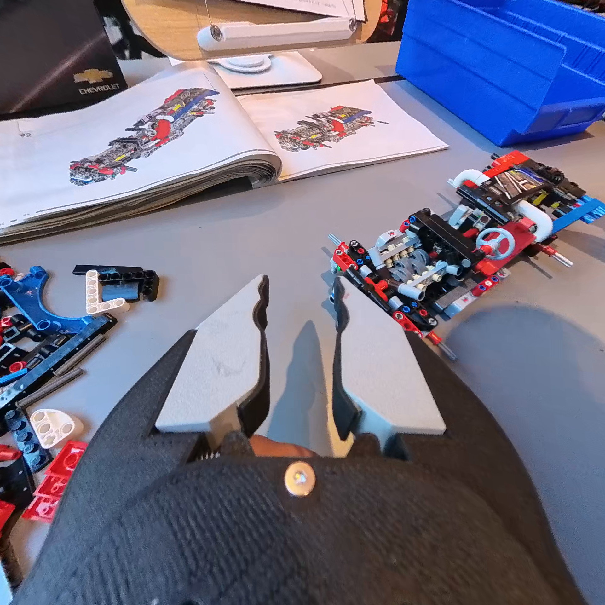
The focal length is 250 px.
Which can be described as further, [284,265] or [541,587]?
[284,265]

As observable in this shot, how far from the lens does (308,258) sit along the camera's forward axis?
8.74 inches

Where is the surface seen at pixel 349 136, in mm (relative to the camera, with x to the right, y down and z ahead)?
(61, -214, 327)

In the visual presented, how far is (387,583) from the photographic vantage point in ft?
0.13

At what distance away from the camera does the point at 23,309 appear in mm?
161

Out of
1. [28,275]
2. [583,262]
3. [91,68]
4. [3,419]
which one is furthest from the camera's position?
[91,68]

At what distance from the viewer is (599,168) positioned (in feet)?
1.13

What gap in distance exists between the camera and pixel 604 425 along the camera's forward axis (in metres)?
0.17

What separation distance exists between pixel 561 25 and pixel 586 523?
25.79 inches

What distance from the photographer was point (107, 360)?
6.46 inches

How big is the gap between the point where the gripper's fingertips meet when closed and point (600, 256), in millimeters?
317

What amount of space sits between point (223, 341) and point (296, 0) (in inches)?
17.15

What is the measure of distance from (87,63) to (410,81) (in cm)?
47.8

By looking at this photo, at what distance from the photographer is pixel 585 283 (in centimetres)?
23.3

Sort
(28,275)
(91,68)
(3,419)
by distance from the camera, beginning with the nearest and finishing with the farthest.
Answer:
(3,419)
(28,275)
(91,68)

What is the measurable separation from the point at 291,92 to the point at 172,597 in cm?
49.2

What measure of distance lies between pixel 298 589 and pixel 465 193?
219 millimetres

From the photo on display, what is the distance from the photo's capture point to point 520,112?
1.028ft

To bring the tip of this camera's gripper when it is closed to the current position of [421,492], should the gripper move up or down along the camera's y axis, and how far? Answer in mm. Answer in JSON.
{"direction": "down", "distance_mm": 51}

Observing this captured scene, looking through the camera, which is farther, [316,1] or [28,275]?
[316,1]

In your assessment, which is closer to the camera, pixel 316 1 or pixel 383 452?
pixel 383 452

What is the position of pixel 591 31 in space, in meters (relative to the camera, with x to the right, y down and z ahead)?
(0.419, -0.393, 0.368)

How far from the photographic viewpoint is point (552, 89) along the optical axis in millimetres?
417

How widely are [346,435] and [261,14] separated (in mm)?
445

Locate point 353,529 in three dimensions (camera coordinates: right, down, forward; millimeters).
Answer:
(9, 39, 44)

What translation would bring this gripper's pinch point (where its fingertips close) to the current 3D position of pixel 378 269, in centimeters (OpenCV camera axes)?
(5.5, -0.9, 3.0)

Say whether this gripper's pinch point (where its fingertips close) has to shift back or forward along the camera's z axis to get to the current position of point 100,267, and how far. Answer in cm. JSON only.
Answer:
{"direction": "forward", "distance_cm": 4.3}
